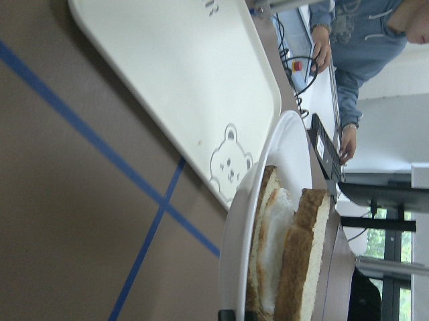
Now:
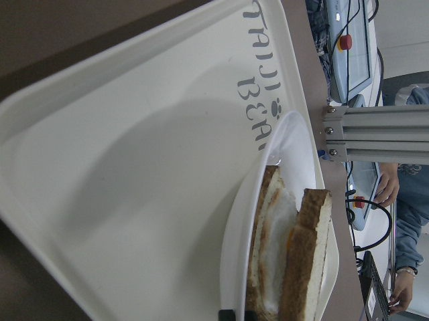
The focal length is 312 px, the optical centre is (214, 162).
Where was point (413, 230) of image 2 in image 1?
[352, 92]
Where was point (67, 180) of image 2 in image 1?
[100, 20]
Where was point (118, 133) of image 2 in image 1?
out of view
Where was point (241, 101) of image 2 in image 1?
out of view
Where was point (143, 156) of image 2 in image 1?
[133, 8]
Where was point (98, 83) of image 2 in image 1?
out of view
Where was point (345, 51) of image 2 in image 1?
out of view
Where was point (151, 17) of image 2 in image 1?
out of view
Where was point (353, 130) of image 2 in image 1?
out of view
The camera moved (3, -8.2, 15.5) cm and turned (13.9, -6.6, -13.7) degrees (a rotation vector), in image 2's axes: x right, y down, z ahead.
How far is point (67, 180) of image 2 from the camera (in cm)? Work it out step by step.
In image 1: (100, 20)
Lens distortion: small
Without the rotation = (100, 20) rotated by (-13.9, 6.6, 13.7) degrees = (171, 90)
Shift in x = 171 - 67 = 104 px
Pixels from centre = 171 - 214 = -43 px
Depth = (focal length * move right - pixels from centre * move ahead) / shift = (312 * 3 - (-43) * 15.5) / 104 = (936 - (-666.5)) / 104 = 1602.5 / 104 = 15.4 cm
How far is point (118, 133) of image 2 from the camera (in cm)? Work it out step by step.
In image 1: out of view, so can't triangulate
Depth by eye ~ 17.5 cm
